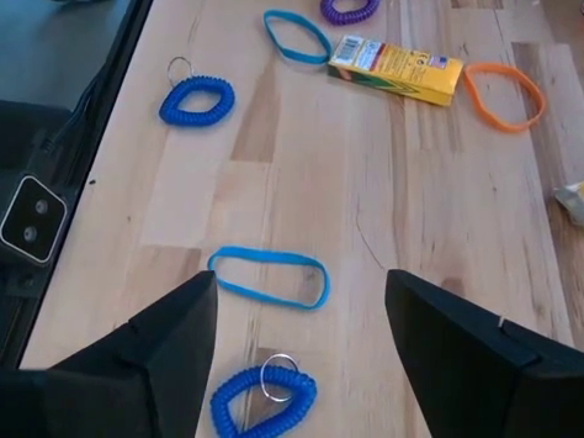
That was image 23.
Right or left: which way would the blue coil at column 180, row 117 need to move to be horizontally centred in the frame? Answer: right
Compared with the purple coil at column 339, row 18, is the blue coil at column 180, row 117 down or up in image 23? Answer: down
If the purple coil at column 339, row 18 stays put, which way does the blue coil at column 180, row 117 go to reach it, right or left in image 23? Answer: right
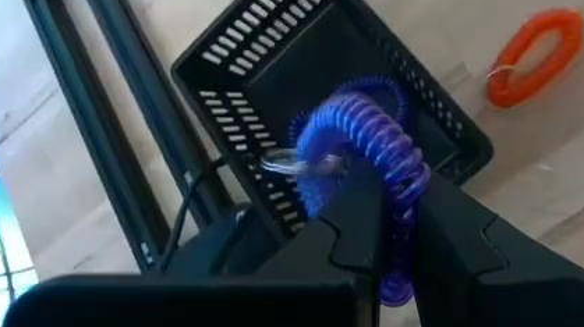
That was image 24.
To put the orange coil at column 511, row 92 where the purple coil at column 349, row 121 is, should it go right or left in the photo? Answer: left
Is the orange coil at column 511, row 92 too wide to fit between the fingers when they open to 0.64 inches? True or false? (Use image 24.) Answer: true
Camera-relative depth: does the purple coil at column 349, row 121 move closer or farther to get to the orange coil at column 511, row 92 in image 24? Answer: farther
